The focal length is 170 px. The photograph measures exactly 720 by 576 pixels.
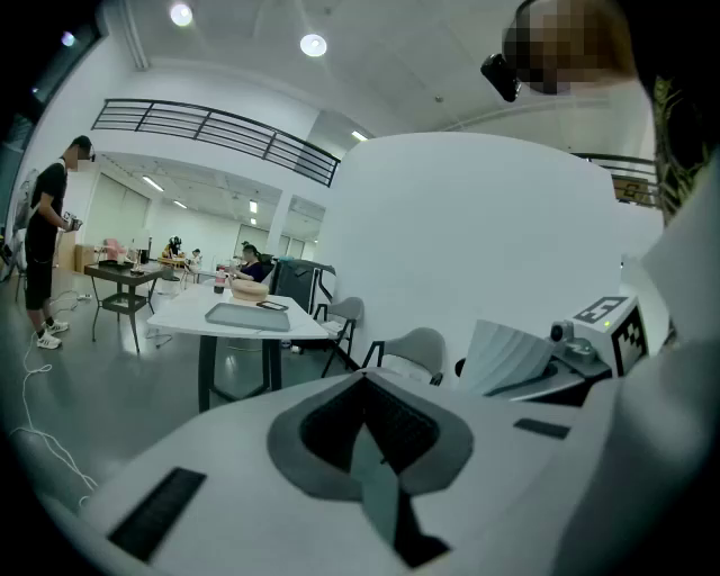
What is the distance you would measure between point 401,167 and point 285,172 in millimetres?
2394

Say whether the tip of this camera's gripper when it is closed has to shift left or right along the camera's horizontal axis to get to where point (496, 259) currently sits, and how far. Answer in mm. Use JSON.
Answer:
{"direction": "right", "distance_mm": 896}

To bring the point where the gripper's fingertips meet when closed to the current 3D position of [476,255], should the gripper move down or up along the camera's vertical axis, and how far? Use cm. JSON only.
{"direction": "up", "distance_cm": 29.1}

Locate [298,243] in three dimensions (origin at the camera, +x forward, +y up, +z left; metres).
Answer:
(6.146, 1.744, 2.388)

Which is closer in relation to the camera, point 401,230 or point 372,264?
point 401,230

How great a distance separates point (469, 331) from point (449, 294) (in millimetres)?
306

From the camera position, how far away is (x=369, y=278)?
1.902 metres

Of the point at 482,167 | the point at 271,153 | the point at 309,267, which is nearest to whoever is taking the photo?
the point at 482,167

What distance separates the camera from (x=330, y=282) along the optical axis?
2.114 m

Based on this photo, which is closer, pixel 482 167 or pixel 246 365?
pixel 482 167

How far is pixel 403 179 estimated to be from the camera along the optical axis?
1.752m

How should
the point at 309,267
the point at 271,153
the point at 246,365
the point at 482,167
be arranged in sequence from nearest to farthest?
the point at 482,167 < the point at 246,365 < the point at 309,267 < the point at 271,153

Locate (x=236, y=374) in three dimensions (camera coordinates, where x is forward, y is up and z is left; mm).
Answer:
(1233, -766, 1119)

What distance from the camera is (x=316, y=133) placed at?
3609 millimetres

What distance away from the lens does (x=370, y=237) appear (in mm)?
2018

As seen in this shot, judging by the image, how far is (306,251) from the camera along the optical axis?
19.840 feet

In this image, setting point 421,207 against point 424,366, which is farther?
point 421,207

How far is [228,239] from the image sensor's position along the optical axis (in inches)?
202.67

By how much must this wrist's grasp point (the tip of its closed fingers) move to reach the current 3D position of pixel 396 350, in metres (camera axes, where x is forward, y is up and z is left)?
(1.145, -0.421, -0.264)

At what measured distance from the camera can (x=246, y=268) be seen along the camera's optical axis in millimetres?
2032

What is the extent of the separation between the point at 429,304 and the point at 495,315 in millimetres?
498

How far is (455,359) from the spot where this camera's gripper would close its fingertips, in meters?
1.227

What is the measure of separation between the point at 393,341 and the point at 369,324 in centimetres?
52.1

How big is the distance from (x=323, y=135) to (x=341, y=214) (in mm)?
3272

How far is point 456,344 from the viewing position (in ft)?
3.531

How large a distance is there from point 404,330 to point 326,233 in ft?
7.756

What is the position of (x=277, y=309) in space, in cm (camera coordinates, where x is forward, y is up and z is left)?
(86.1, -11.3, 45.4)
